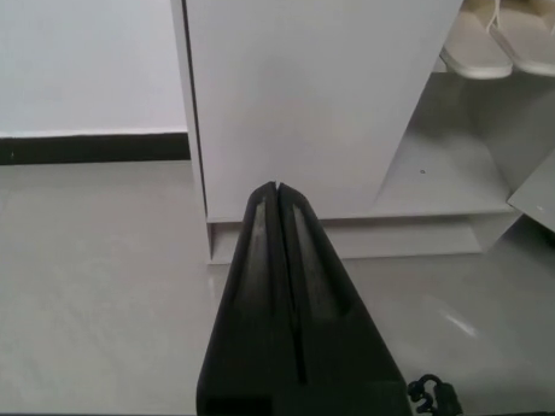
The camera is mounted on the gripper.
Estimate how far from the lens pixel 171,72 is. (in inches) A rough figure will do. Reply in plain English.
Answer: 23 in or so.
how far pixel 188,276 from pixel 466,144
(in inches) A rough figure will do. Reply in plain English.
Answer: About 18 in, straight-line.
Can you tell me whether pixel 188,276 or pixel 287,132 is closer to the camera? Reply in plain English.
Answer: Pixel 287,132 is nearer the lens.
